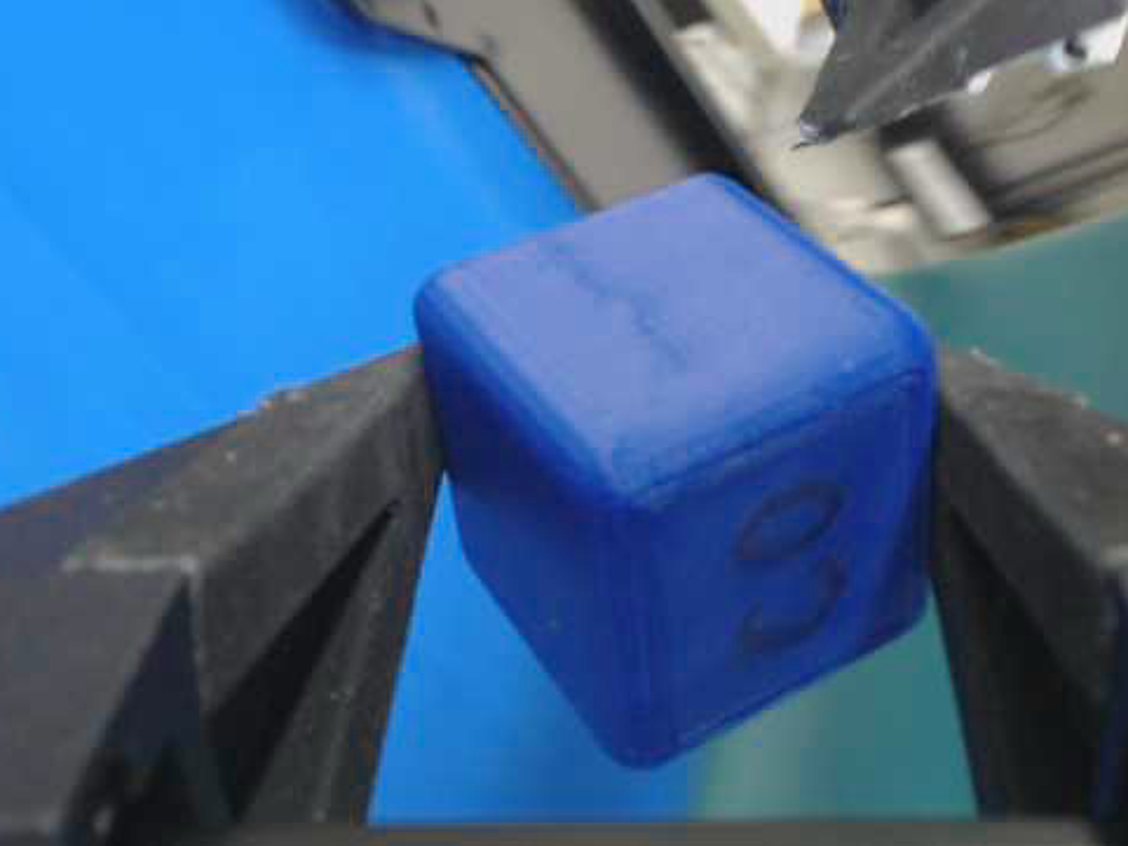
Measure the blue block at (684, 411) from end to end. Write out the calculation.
Physical size ~ 5.1 cm
Edge pixels: (611, 212), (787, 689)
Size in the image = sqrt((787 - 611)**2 + (689 - 212)**2) = 508 px
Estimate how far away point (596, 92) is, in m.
0.783
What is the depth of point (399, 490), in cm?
13.9
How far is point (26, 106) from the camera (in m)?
0.497
